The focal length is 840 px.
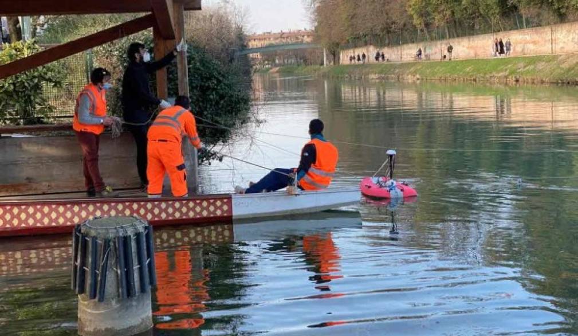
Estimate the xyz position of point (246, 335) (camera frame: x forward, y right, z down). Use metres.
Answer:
(7.17, -0.36, 1.43)

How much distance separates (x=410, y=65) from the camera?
73938mm

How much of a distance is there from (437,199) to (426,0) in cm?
6143

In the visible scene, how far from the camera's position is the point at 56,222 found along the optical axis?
11.8 metres

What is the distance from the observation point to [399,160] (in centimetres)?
1884

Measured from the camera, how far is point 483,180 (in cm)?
1549

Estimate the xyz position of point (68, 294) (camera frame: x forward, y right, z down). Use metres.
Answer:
(8.62, -2.27, 1.30)

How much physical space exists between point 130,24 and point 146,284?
24.0ft

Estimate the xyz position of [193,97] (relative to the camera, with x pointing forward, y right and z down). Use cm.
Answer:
(1606, -184, -135)

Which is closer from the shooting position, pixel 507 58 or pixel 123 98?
pixel 123 98

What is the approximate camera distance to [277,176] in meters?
12.9

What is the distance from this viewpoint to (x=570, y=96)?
115 feet

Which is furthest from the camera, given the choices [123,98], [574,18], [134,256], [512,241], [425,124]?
[574,18]

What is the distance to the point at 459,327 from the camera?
282 inches

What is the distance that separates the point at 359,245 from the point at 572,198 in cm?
454

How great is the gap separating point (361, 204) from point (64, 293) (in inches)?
242

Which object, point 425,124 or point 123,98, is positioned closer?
point 123,98

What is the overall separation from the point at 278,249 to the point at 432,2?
206 feet

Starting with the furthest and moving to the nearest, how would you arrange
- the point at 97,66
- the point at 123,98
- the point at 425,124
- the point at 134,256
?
the point at 425,124 → the point at 97,66 → the point at 123,98 → the point at 134,256

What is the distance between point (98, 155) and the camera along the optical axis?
13.7m

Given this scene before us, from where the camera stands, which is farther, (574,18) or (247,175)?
(574,18)

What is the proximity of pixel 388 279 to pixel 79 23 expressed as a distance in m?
22.6

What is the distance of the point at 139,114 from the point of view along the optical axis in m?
13.0
